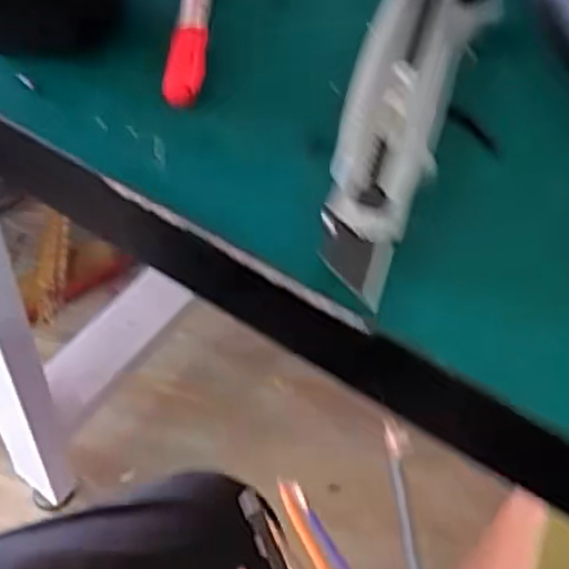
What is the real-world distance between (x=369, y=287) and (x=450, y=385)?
38 mm

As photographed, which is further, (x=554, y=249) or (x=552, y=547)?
(x=552, y=547)

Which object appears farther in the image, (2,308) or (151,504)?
(2,308)

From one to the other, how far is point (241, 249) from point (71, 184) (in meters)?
0.077

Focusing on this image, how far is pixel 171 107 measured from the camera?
29.1cm

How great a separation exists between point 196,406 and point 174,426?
43mm

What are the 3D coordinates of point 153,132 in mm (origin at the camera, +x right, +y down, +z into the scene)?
(-48, -56, 287)

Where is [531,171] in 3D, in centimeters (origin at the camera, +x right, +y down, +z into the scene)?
(8.5, -4.0, 28.2)

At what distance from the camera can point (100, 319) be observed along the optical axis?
3.164 ft

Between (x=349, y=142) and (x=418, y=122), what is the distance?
0.085 feet

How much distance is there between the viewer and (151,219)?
0.273 metres

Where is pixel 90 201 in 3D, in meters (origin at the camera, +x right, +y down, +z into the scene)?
(-0.073, -0.031, 0.290)

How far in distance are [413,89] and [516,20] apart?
83mm

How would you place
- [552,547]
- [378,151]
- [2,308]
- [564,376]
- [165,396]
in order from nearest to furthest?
1. [564,376]
2. [378,151]
3. [2,308]
4. [552,547]
5. [165,396]

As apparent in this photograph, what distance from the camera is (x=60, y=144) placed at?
0.923 ft

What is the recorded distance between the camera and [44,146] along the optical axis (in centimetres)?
28.3

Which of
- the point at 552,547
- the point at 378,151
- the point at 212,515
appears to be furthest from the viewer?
the point at 552,547

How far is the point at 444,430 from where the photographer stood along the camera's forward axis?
257 mm

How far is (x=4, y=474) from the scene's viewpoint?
1.039 m

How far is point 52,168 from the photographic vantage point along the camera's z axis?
29.0cm

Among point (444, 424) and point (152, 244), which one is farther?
point (152, 244)

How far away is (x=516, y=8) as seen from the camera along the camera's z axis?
0.335m

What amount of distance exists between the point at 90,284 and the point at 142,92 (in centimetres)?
97.3
